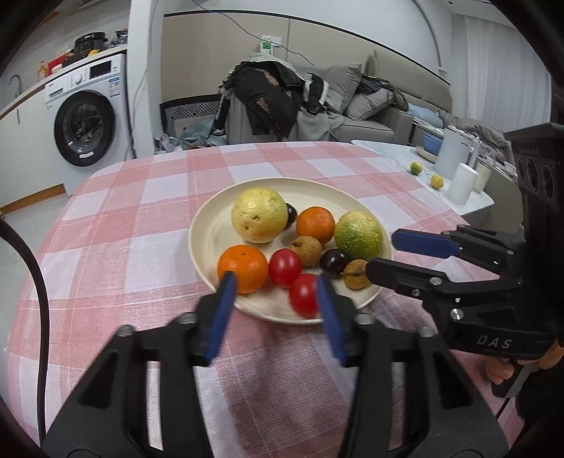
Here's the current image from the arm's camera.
Query: Which piece, right or left, would the green fruit located at x=358, y=234 land in if the picture were sliced top to bottom at a point between the yellow guava and the green fruit located at x=358, y=234?
Result: Right.
Query: Scanning the photo from left to right, which object comes up first: the yellow guava or the green fruit located at x=358, y=234?
Result: The yellow guava.
